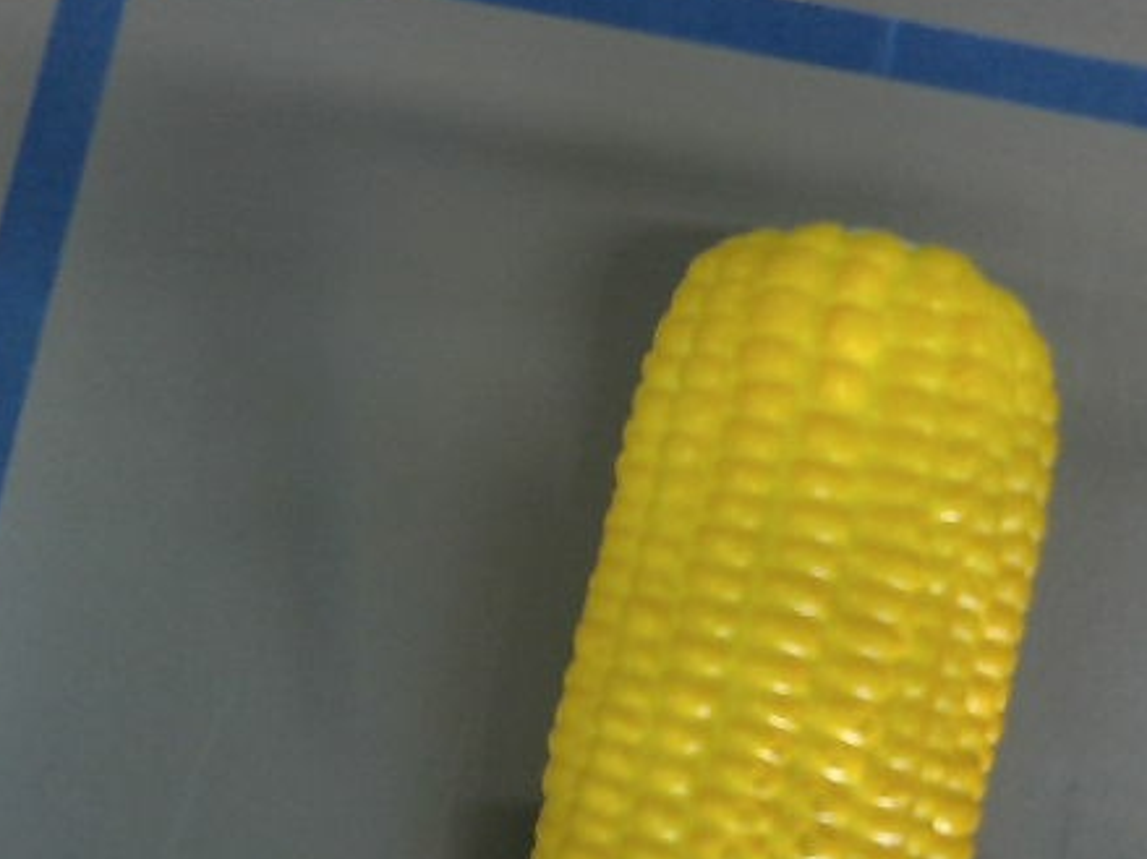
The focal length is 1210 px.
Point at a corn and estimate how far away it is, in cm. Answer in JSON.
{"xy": [779, 716], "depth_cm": 12.6}
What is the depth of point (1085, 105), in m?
0.182
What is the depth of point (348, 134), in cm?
17.7
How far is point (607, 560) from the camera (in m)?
0.142
